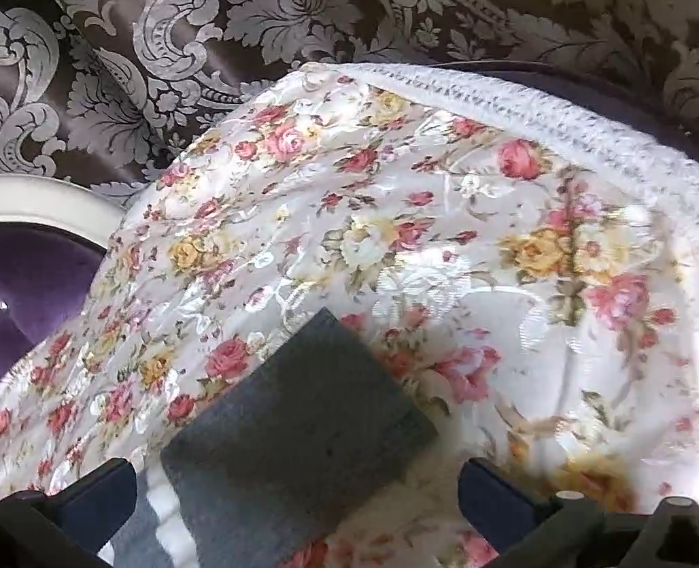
Question: Tell me how far into the scene the brown damask curtain at (x=89, y=37) sits, measured from the camera.
Answer: The estimated depth of the brown damask curtain at (x=89, y=37) from the camera is 346 millimetres.

Question: Tell me how far into the scene the floral cloth at (x=498, y=283) sits, measured from the camera.
Answer: The estimated depth of the floral cloth at (x=498, y=283) from the camera is 186 millimetres.

Question: Tell me how far into the scene the striped shirt at (x=292, y=440) sits, measured from the camera.
Answer: The estimated depth of the striped shirt at (x=292, y=440) from the camera is 177 millimetres.

